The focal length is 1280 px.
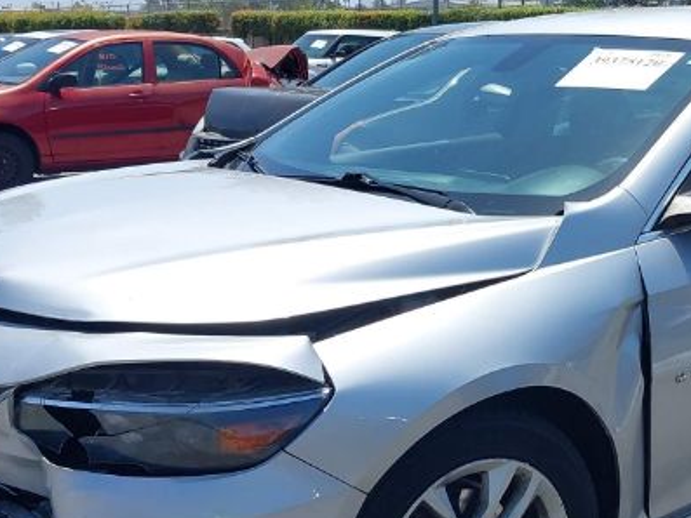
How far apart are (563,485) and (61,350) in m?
1.19

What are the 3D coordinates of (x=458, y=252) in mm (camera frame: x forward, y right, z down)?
(2960, 263, -14)

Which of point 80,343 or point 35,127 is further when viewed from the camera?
point 35,127

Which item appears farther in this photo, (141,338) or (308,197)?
(308,197)

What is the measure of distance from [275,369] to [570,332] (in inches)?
30.4

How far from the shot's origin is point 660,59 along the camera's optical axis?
3704mm

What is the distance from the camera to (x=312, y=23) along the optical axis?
1799 inches

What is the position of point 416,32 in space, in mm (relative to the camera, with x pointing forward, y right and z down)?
(8890, 497, -1549)

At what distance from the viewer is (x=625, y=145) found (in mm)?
3413

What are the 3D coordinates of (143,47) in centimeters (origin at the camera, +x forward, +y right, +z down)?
(1329, -199, -210)

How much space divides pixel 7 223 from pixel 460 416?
1.35 meters

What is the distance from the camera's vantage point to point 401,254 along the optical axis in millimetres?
2902

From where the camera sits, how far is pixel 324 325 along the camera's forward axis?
2709mm

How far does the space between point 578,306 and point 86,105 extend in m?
10.4

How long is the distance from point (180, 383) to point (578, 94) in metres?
1.68

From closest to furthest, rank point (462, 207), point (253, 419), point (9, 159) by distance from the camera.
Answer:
point (253, 419) < point (462, 207) < point (9, 159)

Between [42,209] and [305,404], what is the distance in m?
1.31

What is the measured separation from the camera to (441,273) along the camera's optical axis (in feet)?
9.51

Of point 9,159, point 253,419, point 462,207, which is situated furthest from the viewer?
point 9,159

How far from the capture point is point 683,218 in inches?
127

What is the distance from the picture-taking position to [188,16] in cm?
5146

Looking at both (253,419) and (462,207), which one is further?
(462,207)

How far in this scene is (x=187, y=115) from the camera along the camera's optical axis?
1325cm
